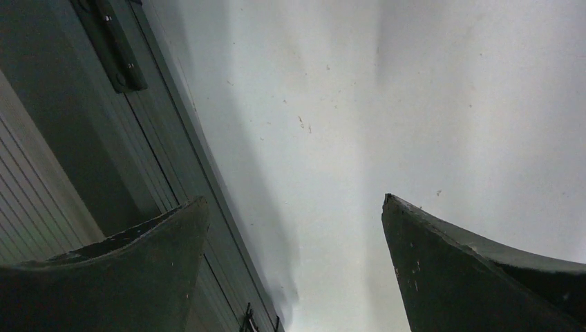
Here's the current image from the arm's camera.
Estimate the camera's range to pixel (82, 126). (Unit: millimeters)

The camera is 111 mm from pixel (82, 126).

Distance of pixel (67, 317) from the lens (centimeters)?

Approximately 6.0 cm.

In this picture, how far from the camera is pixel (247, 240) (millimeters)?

Maybe 230 mm.

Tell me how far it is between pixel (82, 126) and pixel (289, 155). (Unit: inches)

Looks like 4.7 in.

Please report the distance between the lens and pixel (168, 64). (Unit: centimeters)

It's roughly 18.7 cm from the lens.

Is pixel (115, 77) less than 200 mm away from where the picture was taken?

Yes.

